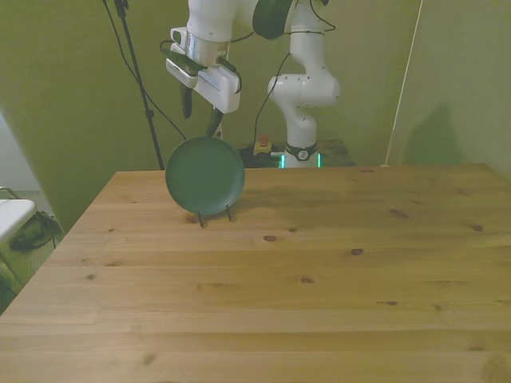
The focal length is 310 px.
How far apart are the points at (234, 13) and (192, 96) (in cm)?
22.7
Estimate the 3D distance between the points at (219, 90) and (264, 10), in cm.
16.6
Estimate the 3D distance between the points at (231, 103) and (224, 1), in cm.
17.4
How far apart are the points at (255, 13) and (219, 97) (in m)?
0.168
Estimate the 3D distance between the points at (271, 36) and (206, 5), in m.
0.146
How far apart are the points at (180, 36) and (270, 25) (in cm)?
17.5
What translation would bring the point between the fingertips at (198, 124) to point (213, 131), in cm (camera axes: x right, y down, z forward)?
3.9, 2.1, -2.1
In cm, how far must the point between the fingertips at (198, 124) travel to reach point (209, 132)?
5.0
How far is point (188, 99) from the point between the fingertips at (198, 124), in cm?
6.1
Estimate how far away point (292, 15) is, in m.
0.602
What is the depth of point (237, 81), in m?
0.597
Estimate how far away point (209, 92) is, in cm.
64.6
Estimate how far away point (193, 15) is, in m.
0.552
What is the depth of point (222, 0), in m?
0.525
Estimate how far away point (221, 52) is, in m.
0.596
